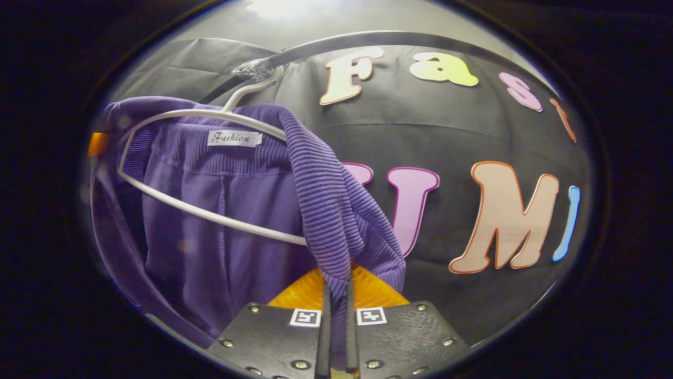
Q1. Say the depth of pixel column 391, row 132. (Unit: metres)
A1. Approx. 0.407 metres

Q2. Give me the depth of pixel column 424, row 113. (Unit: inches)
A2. Approx. 14.4 inches

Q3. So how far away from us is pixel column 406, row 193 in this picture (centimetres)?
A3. Approx. 37.7 centimetres

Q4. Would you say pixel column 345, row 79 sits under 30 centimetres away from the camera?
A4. No

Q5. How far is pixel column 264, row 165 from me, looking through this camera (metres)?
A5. Approx. 0.142 metres

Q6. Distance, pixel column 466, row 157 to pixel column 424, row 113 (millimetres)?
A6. Approx. 176 millimetres

